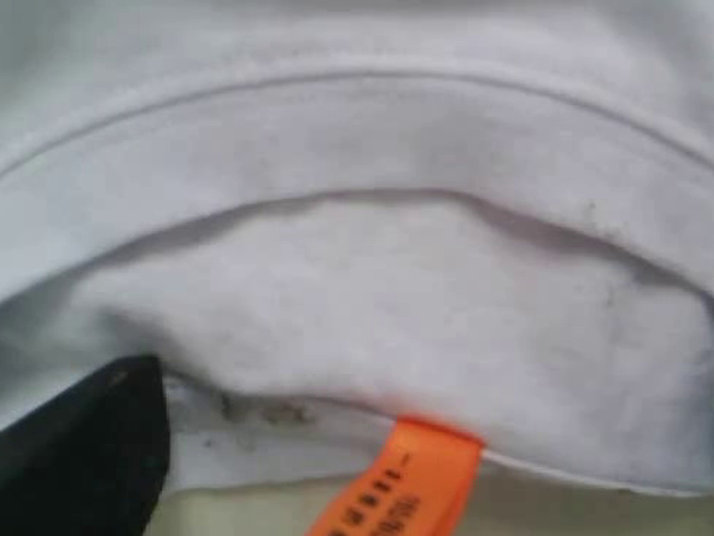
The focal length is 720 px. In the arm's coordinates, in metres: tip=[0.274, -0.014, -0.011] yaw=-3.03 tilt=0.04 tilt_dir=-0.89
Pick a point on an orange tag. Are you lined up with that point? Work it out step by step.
Orange tag: at (378, 516)
Going straight down, the gripper lands at: (451, 404)
Gap right in the picture ≈ -0.009 m
Gap up in the picture ≈ 0.001 m
Picture right, in the arm's axes = (cos(yaw), sin(yaw)) = (cos(-3.03), sin(-3.03)) = (-0.994, -0.111)
Picture up, in the arm's axes = (-sin(yaw), cos(yaw)) = (0.111, -0.994)
Move = gap right * picture right + gap up * picture up = -0.009 * (-0.994, -0.111) + 0.001 * (0.111, -0.994) = (0.009, 0.000) m
New position = tip + move = (0.274, -0.014) + (0.009, 0.000) = (0.283, -0.014) m
Distance to move = sqrt(0.009^2 + 0.000^2) = 0.009 m
Lined up (within 0.02 m)? 0.009 < 0.02, so yes
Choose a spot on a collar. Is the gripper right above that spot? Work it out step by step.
Collar: at (416, 130)
Going straight down, the gripper lands at: (451, 404)
Gap right in the picture ≈ -0.006 m
Gap up in the picture ≈ 0.044 m
Picture right, in the arm's axes = (cos(yaw), sin(yaw)) = (cos(-3.03), sin(-3.03)) = (-0.994, -0.111)
Picture up, in the arm's axes = (-sin(yaw), cos(yaw)) = (0.111, -0.994)
Move = gap right * picture right + gap up * picture up = -0.006 * (-0.994, -0.111) + 0.044 * (0.111, -0.994) = (0.011, -0.043) m
New position = tip + move = (0.274, -0.014) + (0.011, -0.043) = (0.285, -0.057) m
Distance to move = sqrt(0.011^2 + (-0.043)^2) = 0.044 m
Lined up (within 0.02 m)? 0.044 >= 0.02, so no
